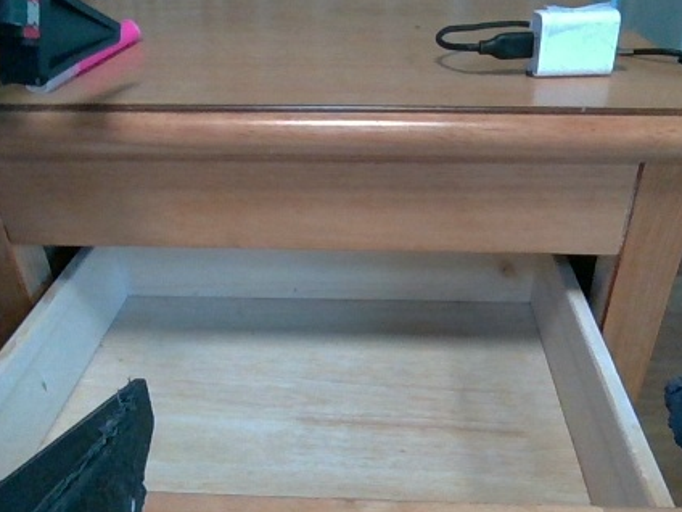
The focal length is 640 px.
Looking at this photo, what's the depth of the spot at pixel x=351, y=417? From the viewpoint of this photo, the spot at pixel x=351, y=417 is 41.7 cm away.
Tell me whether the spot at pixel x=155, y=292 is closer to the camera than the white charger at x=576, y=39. No.
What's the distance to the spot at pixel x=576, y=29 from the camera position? The spot at pixel x=576, y=29 has a depth from the camera of 36.7 cm.
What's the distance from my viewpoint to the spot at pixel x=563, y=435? The spot at pixel x=563, y=435 lies at roughly 39.8 cm from the camera.
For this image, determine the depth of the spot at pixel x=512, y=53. From the look of it, the spot at pixel x=512, y=53 is 38.5 cm from the camera.
